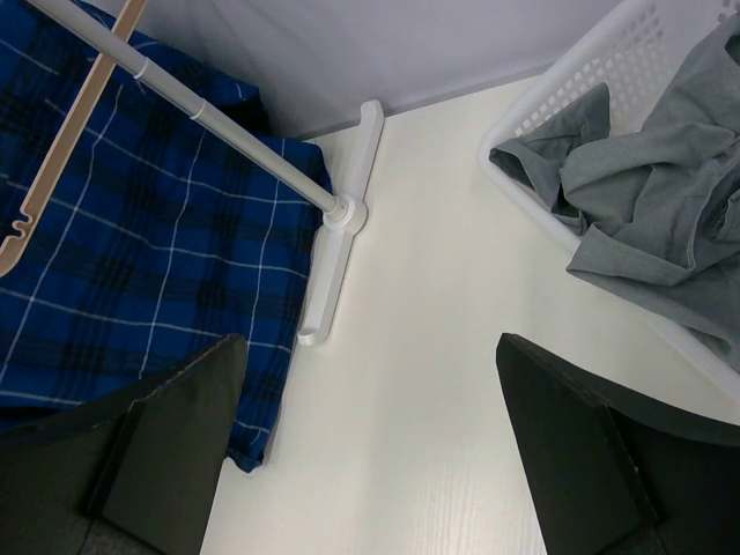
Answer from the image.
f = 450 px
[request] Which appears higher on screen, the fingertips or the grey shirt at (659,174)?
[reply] the grey shirt at (659,174)
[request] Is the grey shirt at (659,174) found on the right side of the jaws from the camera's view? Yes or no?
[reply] yes
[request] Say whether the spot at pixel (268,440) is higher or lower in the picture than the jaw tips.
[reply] lower
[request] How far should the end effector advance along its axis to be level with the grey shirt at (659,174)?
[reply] 20.8 centimeters
